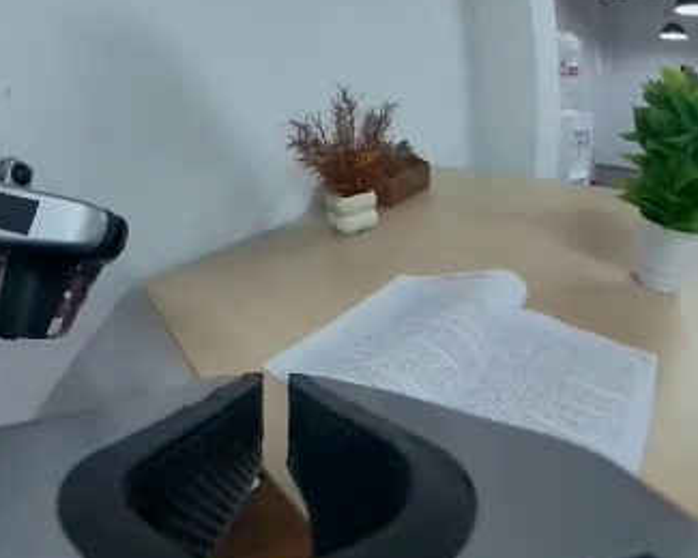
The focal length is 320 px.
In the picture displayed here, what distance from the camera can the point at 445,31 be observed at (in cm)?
102.2

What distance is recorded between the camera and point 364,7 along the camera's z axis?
2.361ft

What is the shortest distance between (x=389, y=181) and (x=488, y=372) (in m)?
0.530

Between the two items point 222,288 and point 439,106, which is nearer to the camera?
point 222,288

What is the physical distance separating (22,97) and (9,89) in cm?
2.6

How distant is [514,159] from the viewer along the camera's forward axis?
134.3cm

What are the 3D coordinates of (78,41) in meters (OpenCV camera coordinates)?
(-0.427, -0.375, 0.319)

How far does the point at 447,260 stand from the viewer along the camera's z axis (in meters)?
0.537

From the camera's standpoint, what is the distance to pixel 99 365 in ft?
1.774

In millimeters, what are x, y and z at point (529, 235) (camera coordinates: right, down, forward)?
(339, -72, 589)

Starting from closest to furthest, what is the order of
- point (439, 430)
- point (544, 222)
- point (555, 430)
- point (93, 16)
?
point (439, 430) < point (555, 430) < point (93, 16) < point (544, 222)

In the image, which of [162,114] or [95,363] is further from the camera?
[95,363]

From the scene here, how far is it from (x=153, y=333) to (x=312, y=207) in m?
0.485

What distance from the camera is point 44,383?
18.29 inches

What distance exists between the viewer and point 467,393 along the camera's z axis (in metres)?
0.302

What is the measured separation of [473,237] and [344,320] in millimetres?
324

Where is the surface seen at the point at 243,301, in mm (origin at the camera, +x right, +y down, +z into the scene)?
(-157, 37, 479)

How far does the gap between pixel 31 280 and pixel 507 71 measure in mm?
1599

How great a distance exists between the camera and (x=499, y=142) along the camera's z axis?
4.379ft

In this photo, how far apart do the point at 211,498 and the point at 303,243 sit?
58.2 centimetres

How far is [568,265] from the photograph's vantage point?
1.598 feet

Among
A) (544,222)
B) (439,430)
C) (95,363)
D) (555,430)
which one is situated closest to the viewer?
(439,430)

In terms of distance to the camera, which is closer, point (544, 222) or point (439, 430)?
point (439, 430)
